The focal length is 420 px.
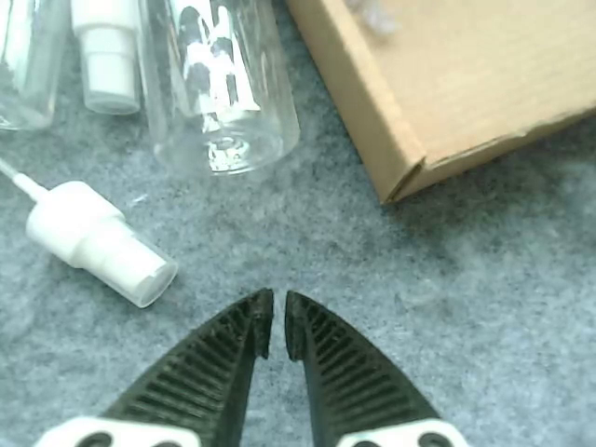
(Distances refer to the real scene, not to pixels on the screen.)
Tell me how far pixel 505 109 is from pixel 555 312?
69mm

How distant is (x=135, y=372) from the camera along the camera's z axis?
0.448ft

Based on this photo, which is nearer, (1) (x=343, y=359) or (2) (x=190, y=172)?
(1) (x=343, y=359)

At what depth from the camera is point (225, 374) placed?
0.092 meters

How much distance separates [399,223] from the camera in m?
0.141

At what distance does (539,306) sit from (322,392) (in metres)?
0.086

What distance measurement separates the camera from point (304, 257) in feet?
0.461

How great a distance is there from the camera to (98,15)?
0.437 ft

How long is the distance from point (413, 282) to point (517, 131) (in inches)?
2.20

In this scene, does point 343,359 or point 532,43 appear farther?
point 532,43

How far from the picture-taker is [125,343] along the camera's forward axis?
0.137m

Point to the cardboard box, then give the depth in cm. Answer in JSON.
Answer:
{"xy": [467, 85], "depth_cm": 14.5}

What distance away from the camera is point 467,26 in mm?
148

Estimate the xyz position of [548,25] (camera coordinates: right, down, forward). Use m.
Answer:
(0.085, -0.070, 0.148)

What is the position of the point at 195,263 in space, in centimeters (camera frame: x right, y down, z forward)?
(-3.8, 1.3, 14.1)

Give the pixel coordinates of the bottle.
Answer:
(219, 85)

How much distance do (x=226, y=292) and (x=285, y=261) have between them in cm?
2.2

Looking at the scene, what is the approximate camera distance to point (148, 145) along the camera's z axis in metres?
0.147
